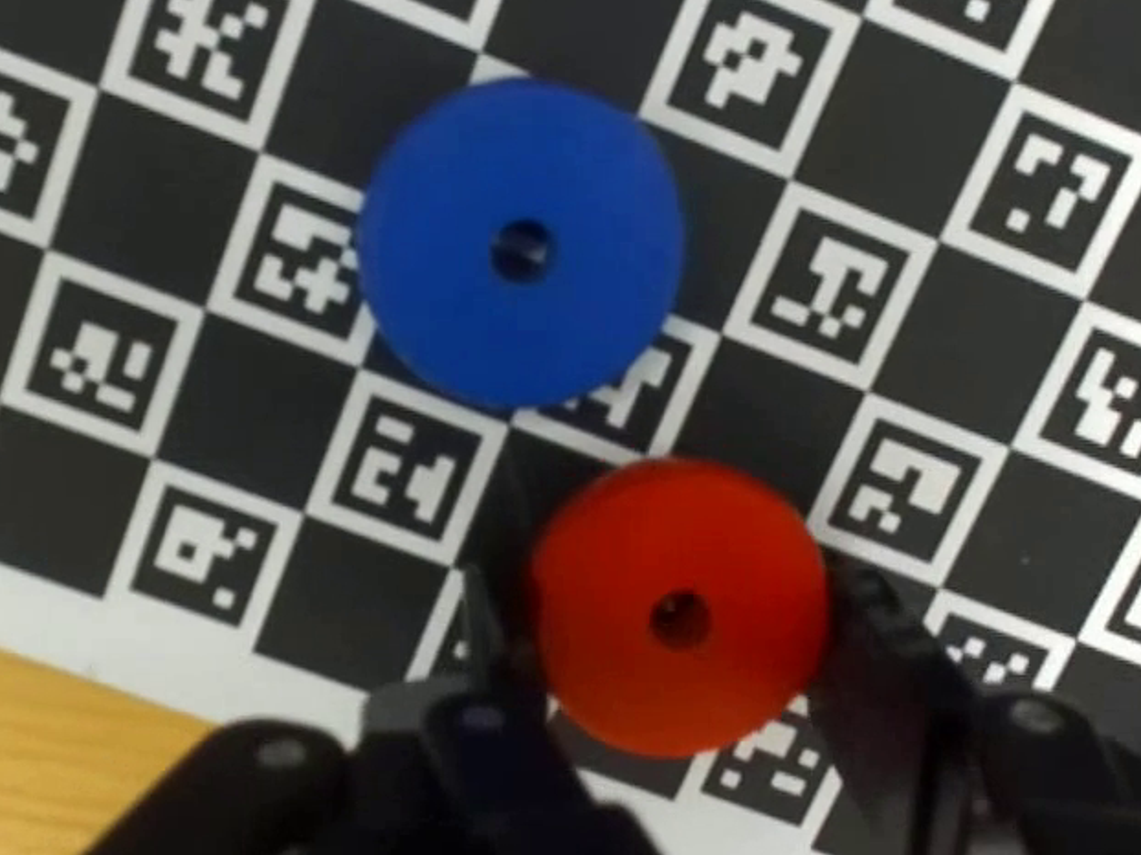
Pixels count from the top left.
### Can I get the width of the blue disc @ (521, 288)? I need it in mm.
37 mm or so.

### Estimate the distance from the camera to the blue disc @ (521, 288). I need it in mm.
154 mm, roughly.

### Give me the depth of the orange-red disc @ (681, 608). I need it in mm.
It's 169 mm away.

